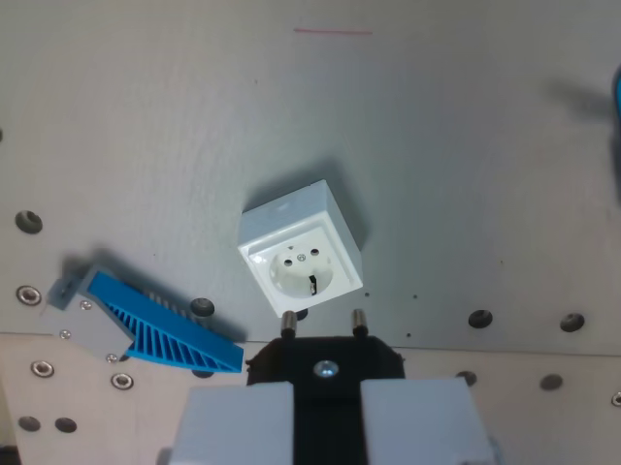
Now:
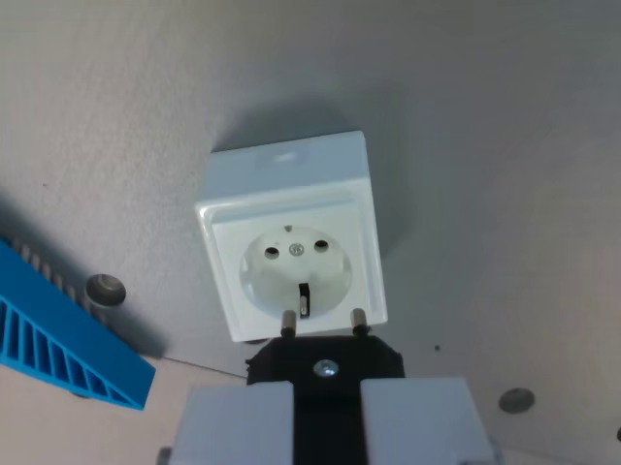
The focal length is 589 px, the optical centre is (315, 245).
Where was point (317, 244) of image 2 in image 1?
[312, 251]
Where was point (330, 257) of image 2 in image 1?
[321, 257]
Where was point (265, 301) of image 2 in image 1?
[290, 291]
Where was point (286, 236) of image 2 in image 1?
[293, 251]
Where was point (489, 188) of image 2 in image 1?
[410, 192]
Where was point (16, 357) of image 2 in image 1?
[161, 356]
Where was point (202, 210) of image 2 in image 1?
[242, 249]
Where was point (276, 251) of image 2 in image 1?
[290, 261]
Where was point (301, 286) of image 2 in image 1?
[310, 277]
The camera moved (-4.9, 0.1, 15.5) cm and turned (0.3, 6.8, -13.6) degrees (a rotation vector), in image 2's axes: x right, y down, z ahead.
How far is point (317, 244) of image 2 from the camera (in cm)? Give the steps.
Match in image 1: (312, 251)
Lens distortion: small
Corrected for the turn = (312, 251) rotated by (-0.3, -6.8, 13.6) degrees = (241, 245)
Disparity in x = 241 − 317 = -76 px
Pixels from centre = 241 − 315 = -74 px
Depth = (focal length × move right − pixels from centre × move ahead) ÷ disparity = (589 × (-4.9) − (-74) × 15.5) ÷ (-76) = (-2886.1 − (-1147)) ÷ (-76) = -1739.1 ÷ (-76) = 22.9 cm
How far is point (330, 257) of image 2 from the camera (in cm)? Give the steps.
Match in image 1: (321, 257)
Lens distortion: small
Corrected for the turn = (321, 257) rotated by (-0.3, -6.8, 13.6) degrees = (248, 253)
Disparity in x = 248 − 330 = -82 px
Pixels from centre = 248 − 315 = -67 px
Depth = (focal length × move right − pixels from centre × move ahead) ÷ disparity = (589 × (-4.9) − (-67) × 15.5) ÷ (-82) = (-2886.1 − (-1038.5)) ÷ (-82) = -1847.6 ÷ (-82) = 22.5 cm
